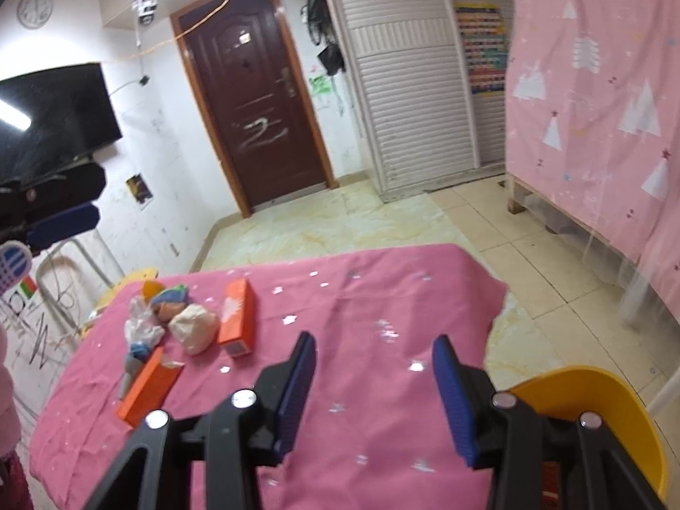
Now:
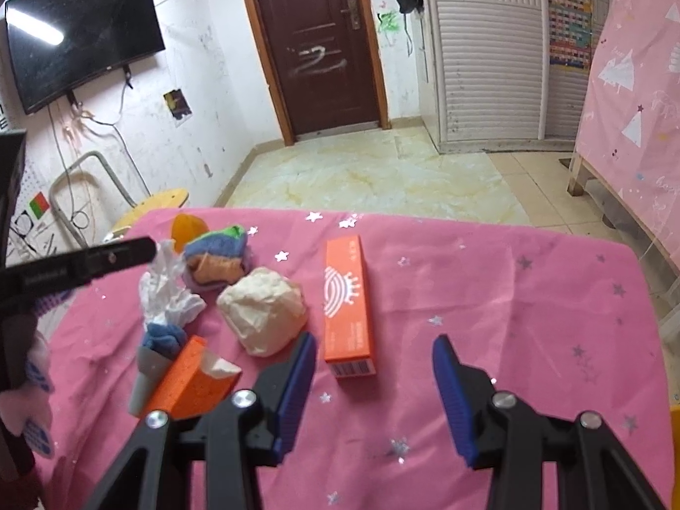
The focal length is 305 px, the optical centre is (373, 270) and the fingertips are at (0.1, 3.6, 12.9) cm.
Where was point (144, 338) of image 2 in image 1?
[129, 353]
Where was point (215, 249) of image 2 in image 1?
[169, 298]
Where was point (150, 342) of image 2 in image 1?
[131, 355]
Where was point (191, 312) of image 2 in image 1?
[157, 337]
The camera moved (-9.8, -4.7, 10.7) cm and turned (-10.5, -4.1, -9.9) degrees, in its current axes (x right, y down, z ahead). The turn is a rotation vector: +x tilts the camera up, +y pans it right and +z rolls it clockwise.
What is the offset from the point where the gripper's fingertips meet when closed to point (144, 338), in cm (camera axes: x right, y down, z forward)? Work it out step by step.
Same point in image 1: (129, 353)
Lens distortion: large, but it has little effect on this depth
Corrected for the turn = (129, 353) rotated by (10.5, 4.1, 9.9) degrees = (162, 255)
Disparity in y = 255 - 338 = -83 px
Pixels from centre = 255 - 270 = -15 px
Depth = (focal length * move down - pixels from centre * move ahead) / disparity = (305 * (-4.7) - (-15) * 10.7) / (-83) = (-1433.5 - (-160.5)) / (-83) = -1273 / (-83) = 15.3 cm
Right of the camera: about -14.9 cm
Down from the camera: about 4.4 cm
From the fingertips = (right, down, depth) - fingertips = (-14.9, 4.4, 15.3) - (0.1, 3.6, 12.9) = (-15.0, 0.8, 2.4) cm
Is that point where the fingertips would close? no
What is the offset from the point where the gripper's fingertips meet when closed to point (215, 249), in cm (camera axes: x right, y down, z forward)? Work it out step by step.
Same point in image 1: (169, 298)
Lens distortion: large, but it has little effect on this depth
Corrected for the turn = (169, 298) rotated by (10.5, 4.1, 9.9) degrees = (200, 210)
Disparity in y = 210 - 249 = -39 px
Pixels from centre = 210 - 270 = -60 px
Depth = (focal length * move down - pixels from centre * move ahead) / disparity = (305 * (-4.7) - (-60) * 10.7) / (-39) = (-1433.5 - (-642)) / (-39) = -791.5 / (-39) = 20.3 cm
Right of the camera: about -11.8 cm
Down from the camera: about -1.6 cm
From the fingertips = (right, down, depth) - fingertips = (-11.8, -1.6, 20.3) - (0.1, 3.6, 12.9) = (-11.9, -5.2, 7.4) cm
Is that point where the fingertips would close? no
